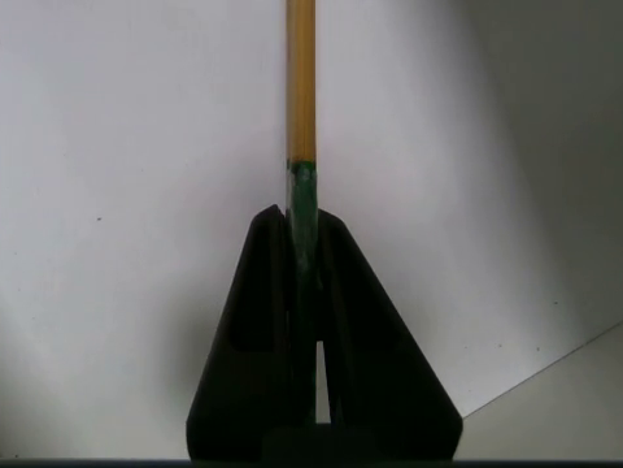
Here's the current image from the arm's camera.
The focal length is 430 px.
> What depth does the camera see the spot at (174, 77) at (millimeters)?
153
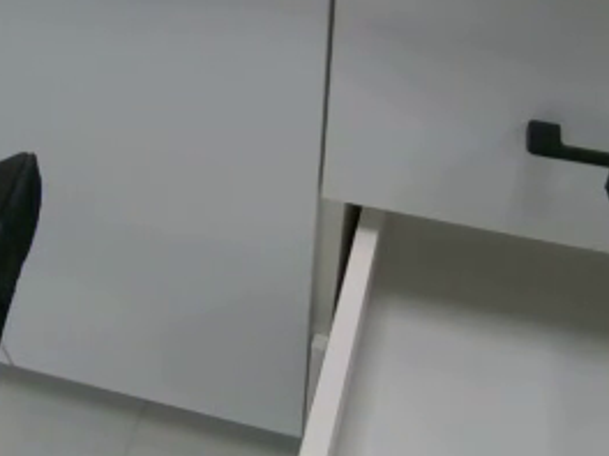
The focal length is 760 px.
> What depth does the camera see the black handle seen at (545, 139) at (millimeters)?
466
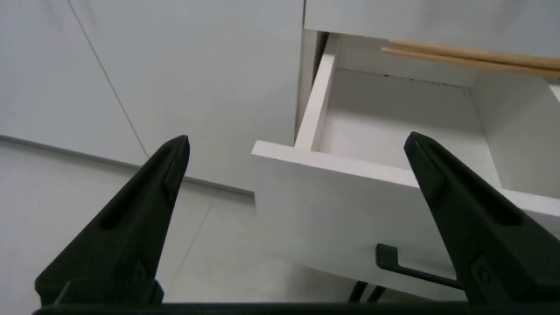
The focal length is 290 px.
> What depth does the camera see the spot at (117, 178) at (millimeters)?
860
